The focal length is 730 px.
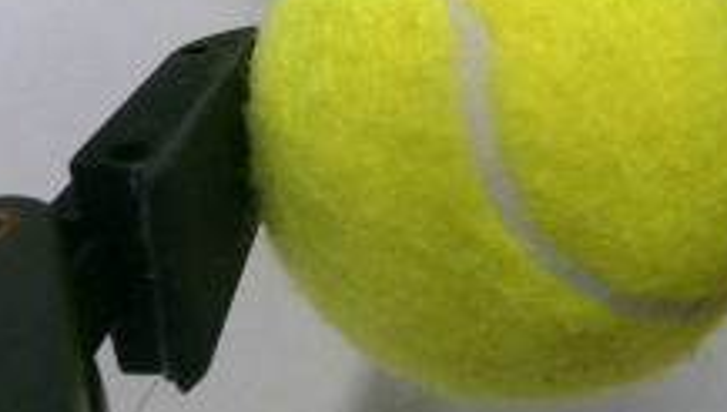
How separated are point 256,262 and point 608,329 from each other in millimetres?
116

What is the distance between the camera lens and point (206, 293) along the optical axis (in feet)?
0.28

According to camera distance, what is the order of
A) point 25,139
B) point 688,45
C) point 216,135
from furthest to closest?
point 25,139
point 216,135
point 688,45

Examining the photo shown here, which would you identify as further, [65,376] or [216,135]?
[216,135]

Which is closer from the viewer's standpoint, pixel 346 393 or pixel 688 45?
pixel 688 45

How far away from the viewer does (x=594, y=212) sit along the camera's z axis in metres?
0.06

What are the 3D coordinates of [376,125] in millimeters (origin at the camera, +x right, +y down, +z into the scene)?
(1, -7, 62)

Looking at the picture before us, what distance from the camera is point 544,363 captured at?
0.07 metres

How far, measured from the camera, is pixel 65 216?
82mm

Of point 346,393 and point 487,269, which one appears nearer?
point 487,269

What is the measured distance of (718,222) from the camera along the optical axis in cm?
6.0

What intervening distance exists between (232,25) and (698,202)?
163 millimetres

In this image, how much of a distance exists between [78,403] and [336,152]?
0.089 feet

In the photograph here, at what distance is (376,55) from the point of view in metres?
0.06

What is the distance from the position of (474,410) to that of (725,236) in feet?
0.34

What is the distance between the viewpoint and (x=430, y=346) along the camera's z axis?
69 mm

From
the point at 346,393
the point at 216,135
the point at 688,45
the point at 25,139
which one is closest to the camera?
the point at 688,45

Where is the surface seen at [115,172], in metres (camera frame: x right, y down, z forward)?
(-0.024, -0.003, 0.074)

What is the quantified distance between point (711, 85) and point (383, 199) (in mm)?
30

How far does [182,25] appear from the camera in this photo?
20.1 cm

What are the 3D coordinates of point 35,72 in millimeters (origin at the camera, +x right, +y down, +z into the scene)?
(-82, -35, 194)

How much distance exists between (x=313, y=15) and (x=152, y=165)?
2.2cm

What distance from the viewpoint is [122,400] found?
0.16 metres
